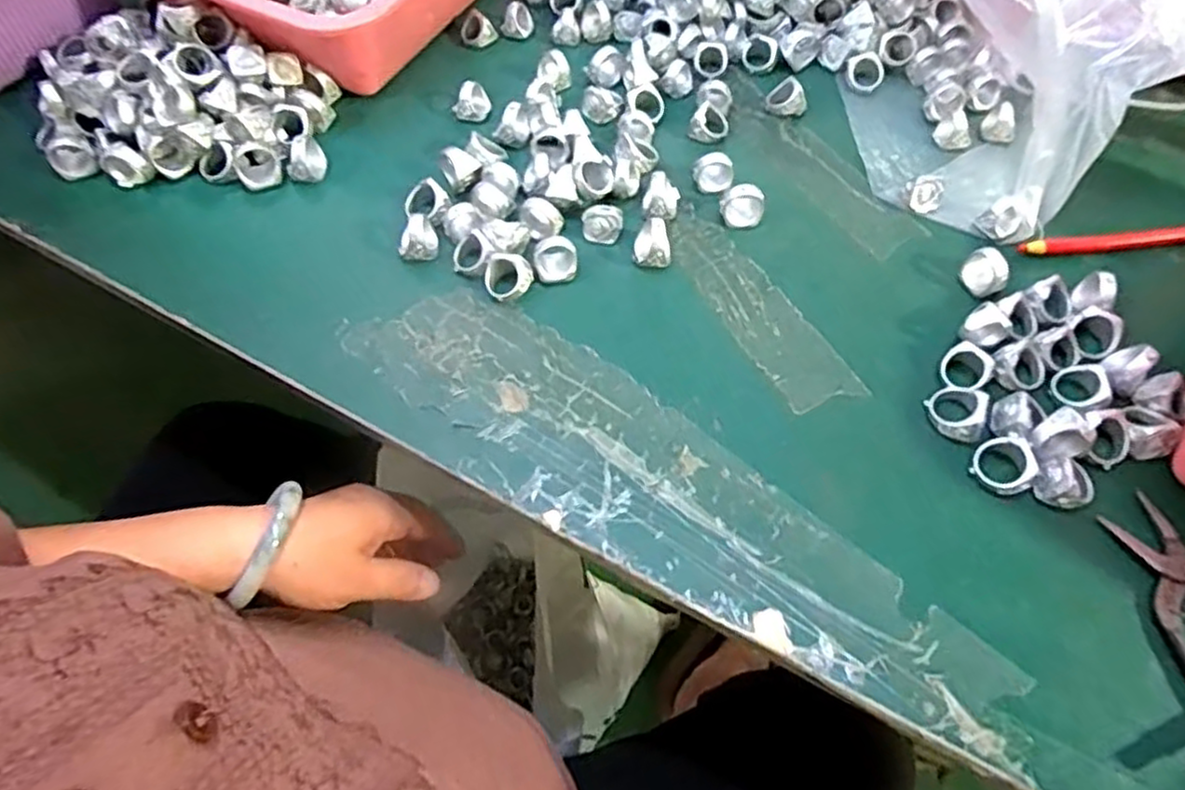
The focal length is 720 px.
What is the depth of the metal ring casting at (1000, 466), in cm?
35.7
